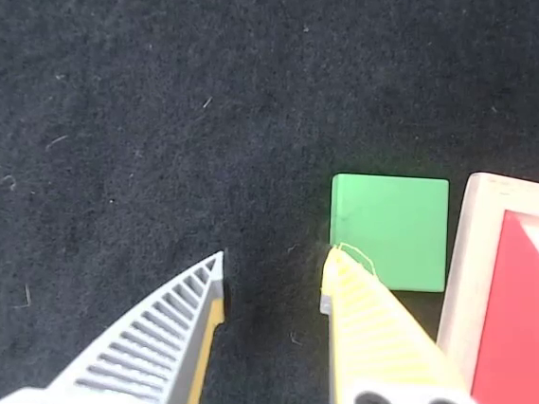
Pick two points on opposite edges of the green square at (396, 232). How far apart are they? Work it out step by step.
Actual size ≈ 3.5 cm
Edge pixels: (330, 230), (447, 234)
Apparent size = √((447 - 330)² + (234 - 230)²) = 117 px
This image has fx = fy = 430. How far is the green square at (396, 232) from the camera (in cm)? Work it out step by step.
Depth = focal length · actual size / apparent size = 430 · 3.5 / 117 = 12.9 cm
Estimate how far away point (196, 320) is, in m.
0.101
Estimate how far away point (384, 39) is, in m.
0.140
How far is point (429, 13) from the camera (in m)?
0.141
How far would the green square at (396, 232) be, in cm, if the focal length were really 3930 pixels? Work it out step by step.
Depth = focal length · actual size / apparent size = 3930 · 3.5 / 117 = 117.6 cm
